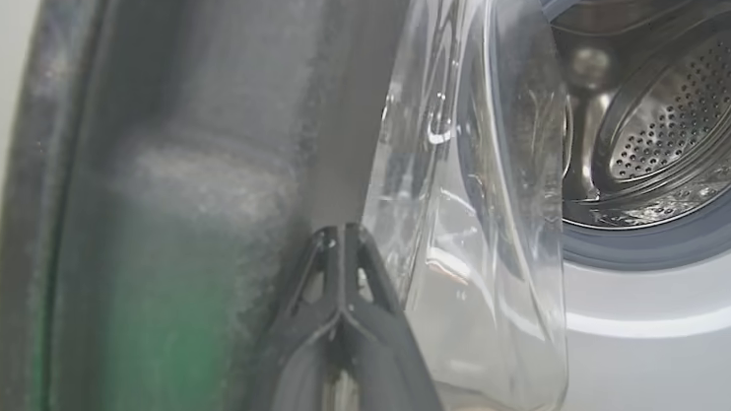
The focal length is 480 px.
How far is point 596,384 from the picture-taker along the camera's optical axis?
2.046 ft

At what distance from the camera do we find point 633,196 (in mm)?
561

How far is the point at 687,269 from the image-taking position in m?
0.546

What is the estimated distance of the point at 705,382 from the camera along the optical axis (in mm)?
578

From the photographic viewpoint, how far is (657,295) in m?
0.565

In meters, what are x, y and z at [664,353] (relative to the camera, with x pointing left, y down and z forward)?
(-0.355, 0.176, 0.576)

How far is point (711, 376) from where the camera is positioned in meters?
0.572

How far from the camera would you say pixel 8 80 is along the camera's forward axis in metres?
0.854

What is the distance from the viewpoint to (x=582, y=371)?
0.617m

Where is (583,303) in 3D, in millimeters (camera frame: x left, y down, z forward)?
(-265, 120, 594)

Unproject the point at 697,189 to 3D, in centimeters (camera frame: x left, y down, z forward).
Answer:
(-35.9, -1.7, 52.7)

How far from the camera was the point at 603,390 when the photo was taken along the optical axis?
0.624 m
